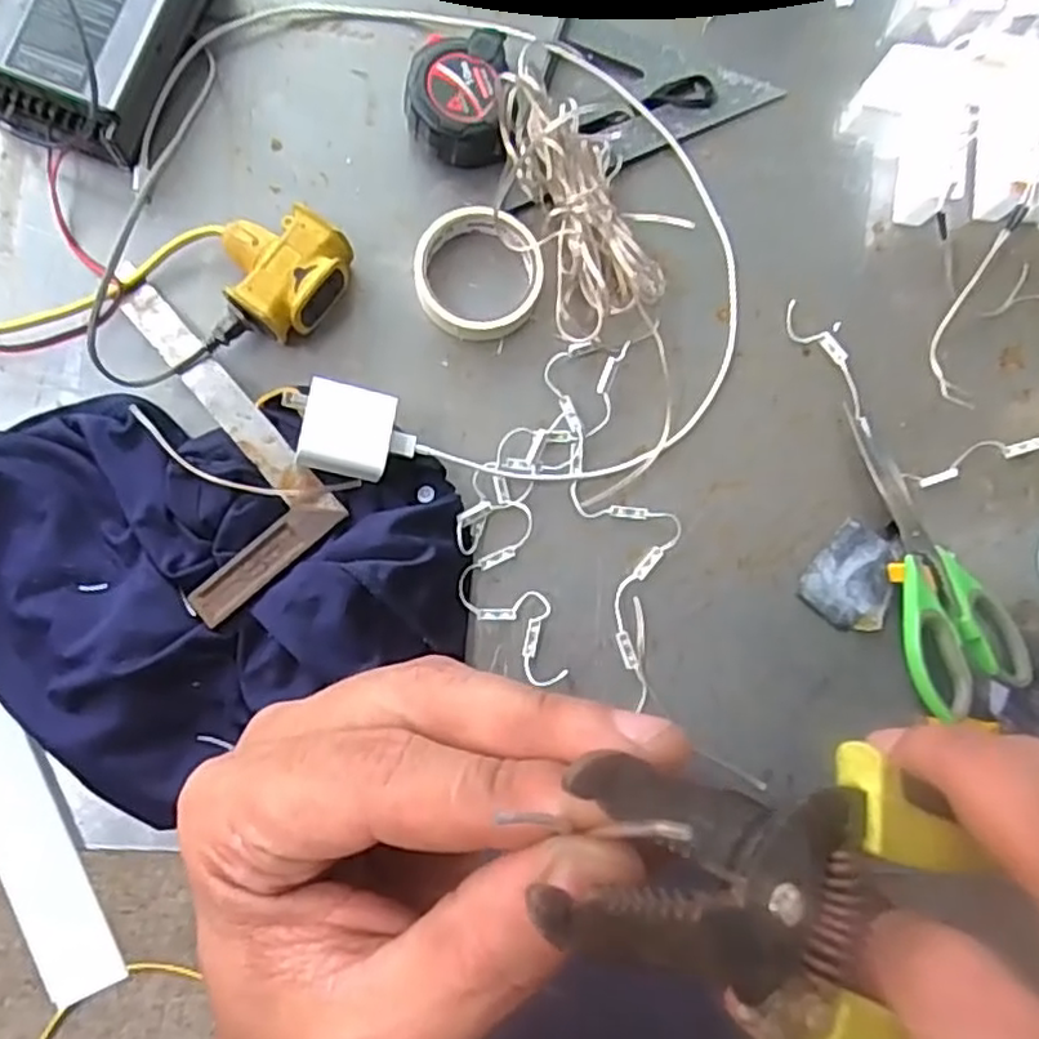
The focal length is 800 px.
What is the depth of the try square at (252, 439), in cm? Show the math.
Edges: (125, 300), (326, 534)
True size ≈ 20.5 cm
Apparent size = √((326 - 125)² + (534 - 300)²) = 308 px
Distance = focal length · true size / apparent size = 800 · 20.5 / 308 = 53.2 cm
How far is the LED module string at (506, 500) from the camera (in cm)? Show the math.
Edges: (624, 344), (559, 683)
True size ≈ 23.9 cm
Apparent size = √((624 - 559)² + (683 - 344)²) = 345 px
Distance = focal length · true size / apparent size = 800 · 23.9 / 345 = 55.4 cm
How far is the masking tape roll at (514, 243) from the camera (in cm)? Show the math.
Edges: (478, 205), (478, 341)
True size ≈ 9.6 cm
Apparent size = 341 - 205 = 136 px
Distance = focal length · true size / apparent size = 800 · 9.6 / 136 = 56.5 cm
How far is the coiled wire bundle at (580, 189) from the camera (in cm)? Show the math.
Edges: (520, 66), (599, 334)
True size ≈ 19.8 cm
Apparent size = √((599 - 520)² + (334 - 66)²) = 279 px
Distance = focal length · true size / apparent size = 800 · 19.8 / 279 = 56.8 cm
